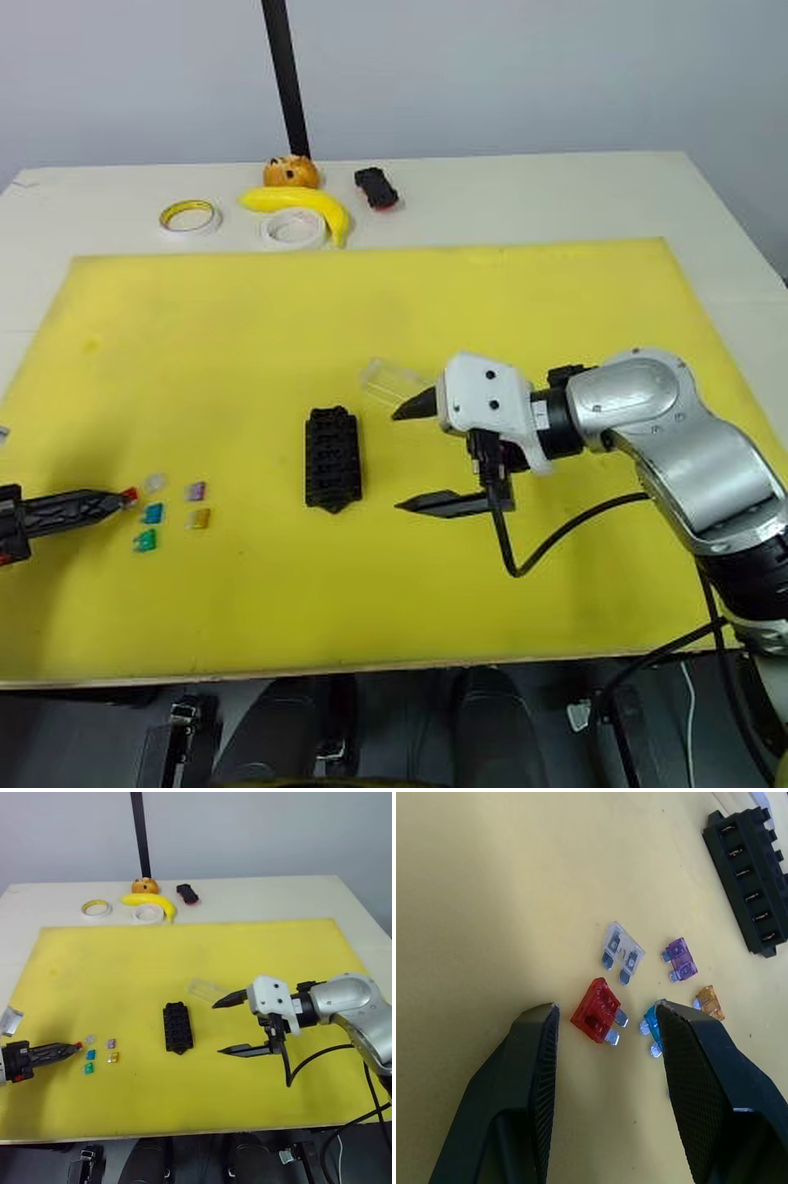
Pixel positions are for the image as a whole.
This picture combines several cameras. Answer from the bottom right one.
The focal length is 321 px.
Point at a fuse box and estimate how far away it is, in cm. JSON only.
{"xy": [754, 880], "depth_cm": 21.4}
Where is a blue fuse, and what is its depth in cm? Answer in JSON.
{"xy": [651, 1025], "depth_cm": 12.5}
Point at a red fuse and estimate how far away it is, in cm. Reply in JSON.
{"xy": [598, 1011], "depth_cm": 10.6}
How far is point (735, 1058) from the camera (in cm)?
6.5
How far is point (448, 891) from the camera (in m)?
0.09
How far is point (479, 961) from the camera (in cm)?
8.6
